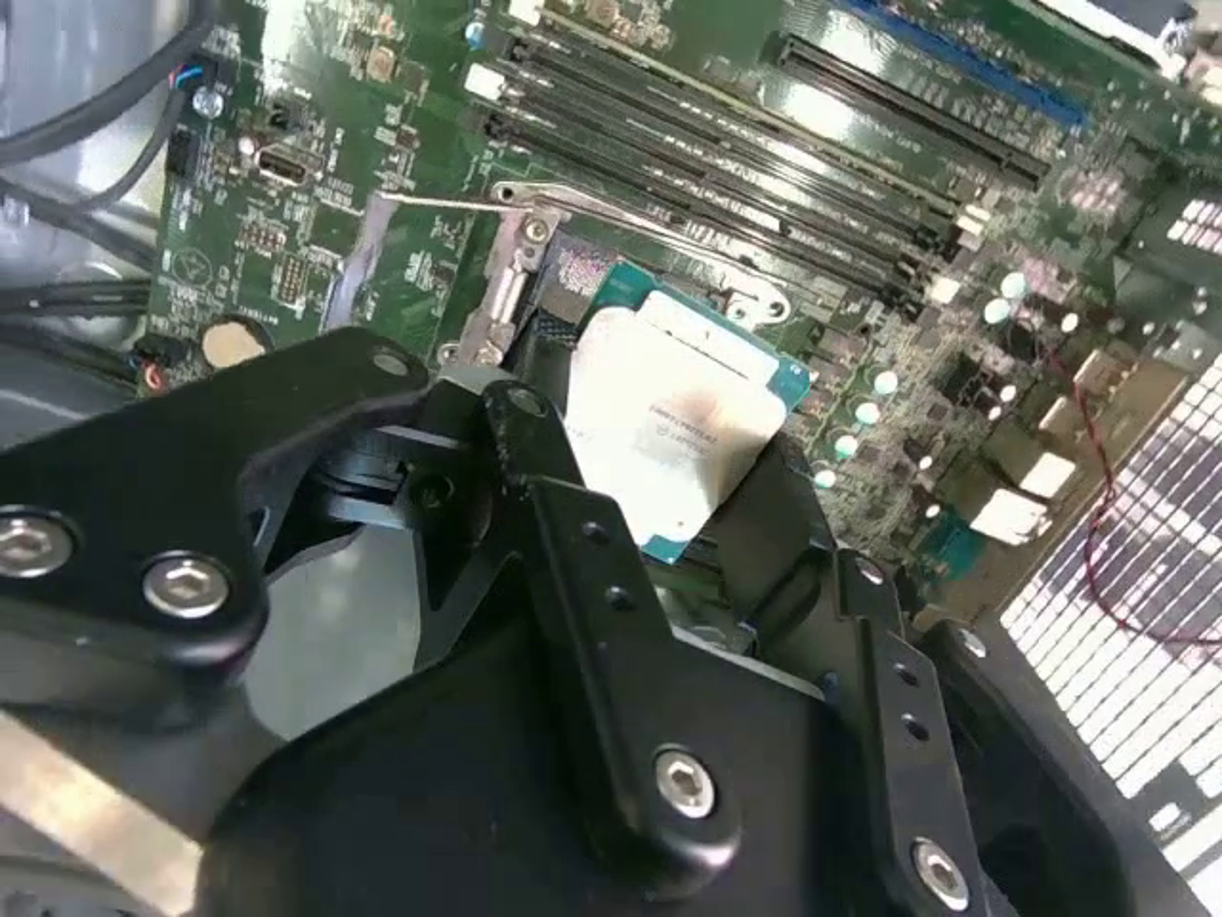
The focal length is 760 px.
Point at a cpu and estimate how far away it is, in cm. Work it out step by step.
Pixel: (678, 409)
Edges: (572, 366), (745, 471)
Span in the image = sqrt((745 - 572)^2 + (471 - 366)^2) = 202 px
True span: about 4.1 cm
Depth = focal length * true span / span in the image = 760 * 4.1 / 202 = 15.4 cm
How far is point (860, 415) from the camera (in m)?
0.262
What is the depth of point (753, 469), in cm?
15.1
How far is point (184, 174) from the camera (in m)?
0.222
